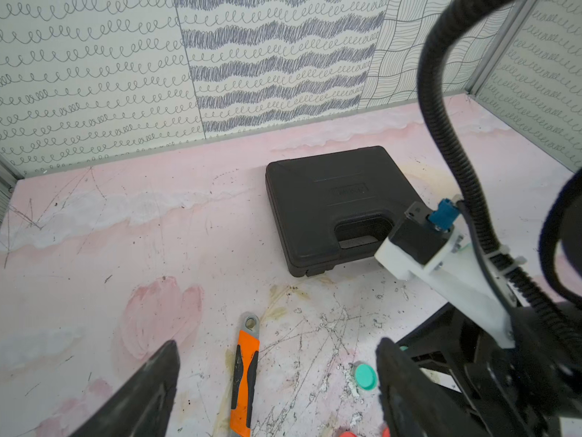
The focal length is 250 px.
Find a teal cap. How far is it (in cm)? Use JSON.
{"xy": [364, 374], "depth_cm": 30.7}
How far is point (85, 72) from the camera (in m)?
0.420
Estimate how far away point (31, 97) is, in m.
0.421
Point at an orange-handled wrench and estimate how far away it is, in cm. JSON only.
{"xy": [247, 347], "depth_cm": 31.0}
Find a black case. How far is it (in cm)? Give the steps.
Location: (340, 196)
Opposite edges: (276, 223), (411, 185)
Size in the image = √((411 - 276)² + (223 - 185)²) = 140 px
Actual size ≈ 23.3 cm
Depth = focal length × actual size / size in the image = 250 × 23.3 / 140 = 41.6 cm
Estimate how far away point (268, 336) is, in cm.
33.1
